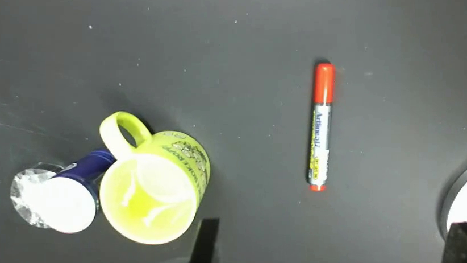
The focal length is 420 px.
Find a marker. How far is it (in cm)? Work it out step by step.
Position in the image: (321, 129)
Edges: (316, 191), (325, 61)
Apparent size = sqrt((325 - 316)^2 + (191 - 61)^2) = 130 px
Physical size: about 13.5 cm
Distance = focal length * physical size / apparent size = 420 * 13.5 / 130 = 43.6 cm
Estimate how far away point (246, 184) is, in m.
0.466
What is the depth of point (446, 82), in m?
0.422
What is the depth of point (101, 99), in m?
0.438
